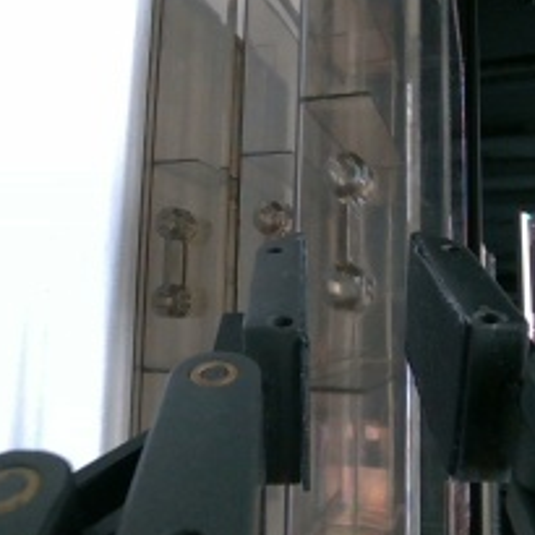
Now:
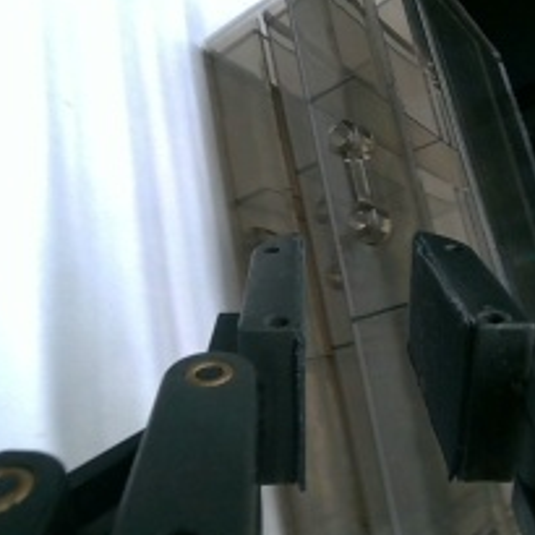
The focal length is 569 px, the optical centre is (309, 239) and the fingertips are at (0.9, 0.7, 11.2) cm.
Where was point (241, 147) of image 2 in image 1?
[176, 96]
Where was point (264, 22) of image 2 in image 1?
out of view
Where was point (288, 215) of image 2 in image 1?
[216, 195]
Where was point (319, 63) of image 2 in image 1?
[319, 53]
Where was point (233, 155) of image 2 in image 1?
[161, 102]
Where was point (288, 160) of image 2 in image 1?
[233, 134]
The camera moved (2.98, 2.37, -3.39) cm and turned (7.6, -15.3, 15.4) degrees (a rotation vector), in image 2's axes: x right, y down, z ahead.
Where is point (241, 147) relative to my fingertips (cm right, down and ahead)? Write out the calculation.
Match in image 1: (176, 96)
Lens distortion: small
Without the rotation = (176, 96) rotated by (-7.6, 15.3, -15.4) degrees = (308, 195)
Parallax in x = 308 - 241 = 67 px
Pixels from centre = 308 - 309 = -1 px
Depth = (focal length · move right - pixels from centre · move ahead) / parallax = (569 · 2.98 - (-1) · (-3.39)) / 67 = (1695.62 - 3.39) / 67 = 1692.23 / 67 = 25.3 cm
Right of the camera = (x - centre x) · depth / focal length = (241 - 309) · 25.3 / 569 = -3.0 cm
Down from the camera = (y - centre y) · depth / focal length = (147 - 239) · 25.3 / 569 = -4.1 cm
Offset = (right, down, depth) - fingertips = (-3.0, -4.1, 25.3) - (0.9, 0.7, 11.2) = (-3.9, -4.8, 14.1) cm
Would closing now pinch that exact spot? no
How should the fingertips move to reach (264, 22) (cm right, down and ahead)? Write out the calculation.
Match in image 1: out of view, so can't triangulate
Depth by eye ≈ 24.6 cm
Right of the camera = (x - centre x) · depth / focal length = (264 - 309) · 24.6 / 569 = -1.9 cm
Down from the camera = (y - centre y) · depth / focal length = (22 - 239) · 24.6 / 569 = -9.4 cm
Offset = (right, down, depth) - fingertips = (-1.9, -9.4, 24.6) - (0.9, 0.7, 11.2) = (-2.8, -10.1, 13.4) cm
Would closing now pinch that exact spot? no
